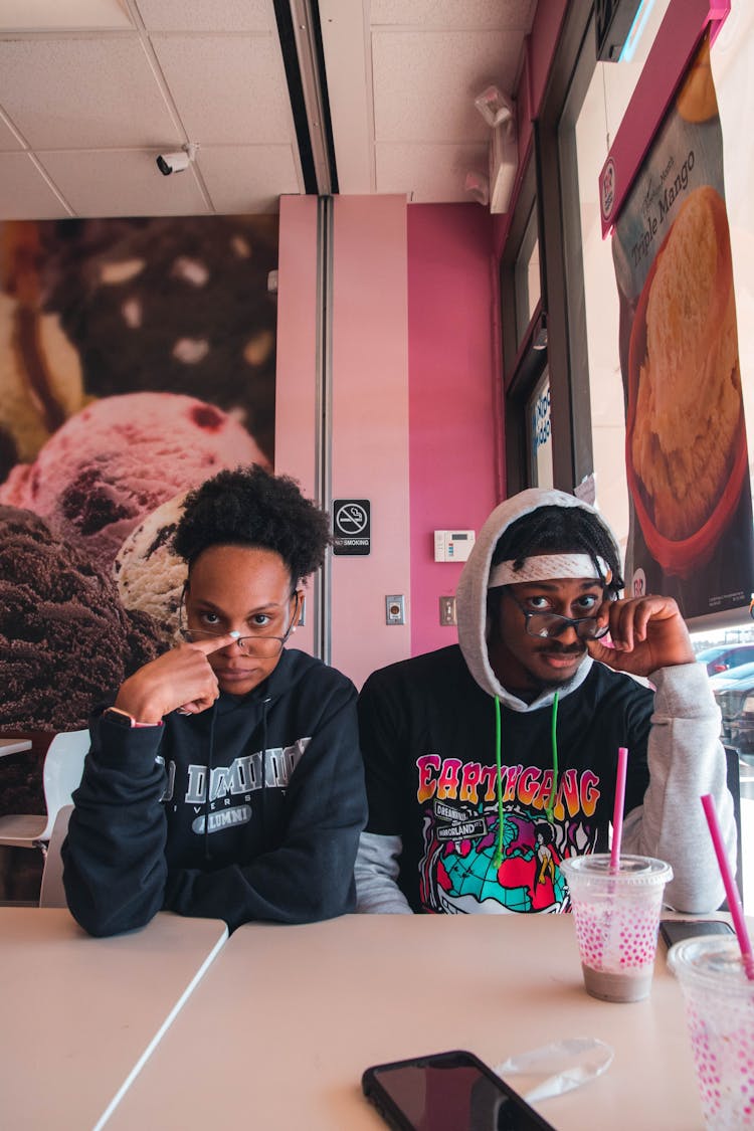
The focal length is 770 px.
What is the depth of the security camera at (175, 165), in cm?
334.2
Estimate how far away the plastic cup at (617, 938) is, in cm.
76.7
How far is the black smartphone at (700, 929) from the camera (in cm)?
92.8
